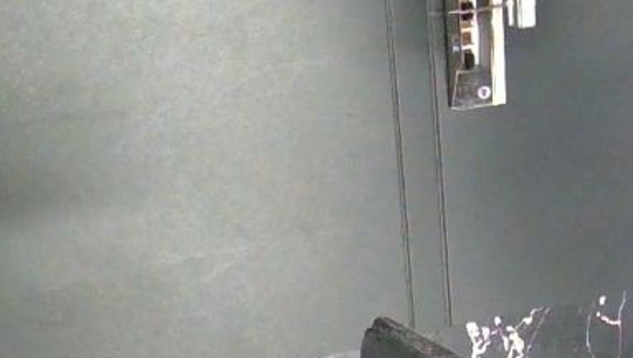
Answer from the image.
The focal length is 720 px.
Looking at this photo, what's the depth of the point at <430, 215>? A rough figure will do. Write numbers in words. three hundred fifty-one millimetres
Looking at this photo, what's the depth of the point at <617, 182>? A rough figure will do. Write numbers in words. three hundred ninety-three millimetres
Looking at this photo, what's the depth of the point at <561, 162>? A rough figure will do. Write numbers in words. three hundred seventy-eight millimetres
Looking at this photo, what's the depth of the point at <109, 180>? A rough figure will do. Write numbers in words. two hundred eighty-six millimetres
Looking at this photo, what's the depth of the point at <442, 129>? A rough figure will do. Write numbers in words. three hundred forty-eight millimetres
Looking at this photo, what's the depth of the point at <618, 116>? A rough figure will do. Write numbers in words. three hundred eighty-nine millimetres
